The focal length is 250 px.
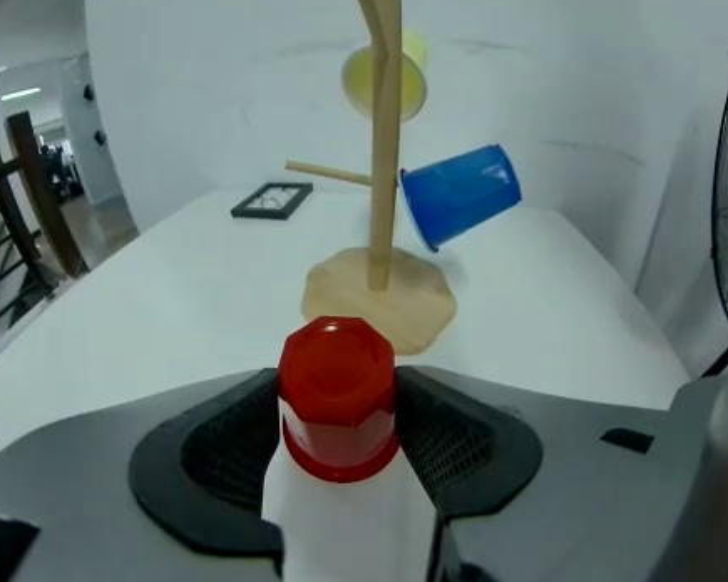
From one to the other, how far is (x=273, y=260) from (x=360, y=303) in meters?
0.143

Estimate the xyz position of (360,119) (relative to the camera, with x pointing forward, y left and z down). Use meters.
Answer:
(0.407, -0.001, -0.319)

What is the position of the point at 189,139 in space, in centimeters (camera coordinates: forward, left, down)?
(45.3, 41.9, -35.8)

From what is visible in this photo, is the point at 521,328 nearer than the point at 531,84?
Yes

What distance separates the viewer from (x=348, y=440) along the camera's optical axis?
9.4 cm

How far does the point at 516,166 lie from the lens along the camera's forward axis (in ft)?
1.389

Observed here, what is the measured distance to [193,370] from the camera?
191 millimetres

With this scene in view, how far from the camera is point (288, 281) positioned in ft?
0.940

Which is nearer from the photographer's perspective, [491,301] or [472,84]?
[491,301]

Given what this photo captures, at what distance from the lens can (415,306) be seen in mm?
250

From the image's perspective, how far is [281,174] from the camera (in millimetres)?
497

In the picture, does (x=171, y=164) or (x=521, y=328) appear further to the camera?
(x=171, y=164)

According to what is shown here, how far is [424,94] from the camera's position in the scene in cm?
16.5

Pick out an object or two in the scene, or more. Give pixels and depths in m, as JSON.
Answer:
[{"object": "yellow cup", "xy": [360, 81], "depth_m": 0.166}, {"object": "blue cup", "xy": [462, 196], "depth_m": 0.165}, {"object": "red cup", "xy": [337, 387], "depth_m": 0.092}]

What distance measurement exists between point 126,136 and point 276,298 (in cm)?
74.8

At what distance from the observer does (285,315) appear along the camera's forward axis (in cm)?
24.8

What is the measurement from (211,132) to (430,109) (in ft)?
1.578

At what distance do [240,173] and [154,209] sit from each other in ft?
1.260
